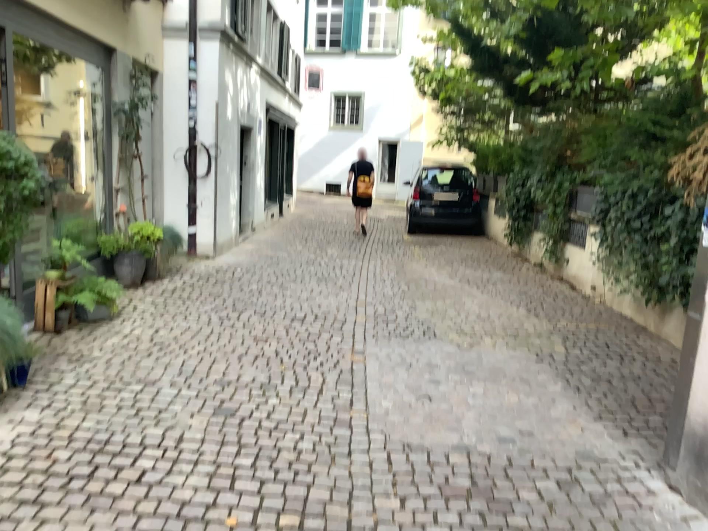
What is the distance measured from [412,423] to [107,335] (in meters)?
2.49

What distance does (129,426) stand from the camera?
3.02 metres

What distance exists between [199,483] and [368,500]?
74cm

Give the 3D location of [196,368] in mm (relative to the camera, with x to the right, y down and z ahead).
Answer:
(-1016, 683, 3922)

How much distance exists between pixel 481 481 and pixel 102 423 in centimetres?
192

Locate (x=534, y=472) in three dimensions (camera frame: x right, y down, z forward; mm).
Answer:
(895, 999, 2828)

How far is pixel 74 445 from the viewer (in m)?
2.78

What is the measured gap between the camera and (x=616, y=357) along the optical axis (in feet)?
15.6

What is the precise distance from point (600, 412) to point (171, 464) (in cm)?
251

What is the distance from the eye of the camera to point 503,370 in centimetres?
427

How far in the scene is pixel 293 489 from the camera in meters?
2.57

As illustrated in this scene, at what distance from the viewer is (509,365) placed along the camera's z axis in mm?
4391

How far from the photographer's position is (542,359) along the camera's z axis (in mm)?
4570

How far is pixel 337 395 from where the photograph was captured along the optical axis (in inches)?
144

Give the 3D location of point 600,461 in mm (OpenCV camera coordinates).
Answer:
(1264, 984, 2943)

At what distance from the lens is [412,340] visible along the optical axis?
4902 millimetres

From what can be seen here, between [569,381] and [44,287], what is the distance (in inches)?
152
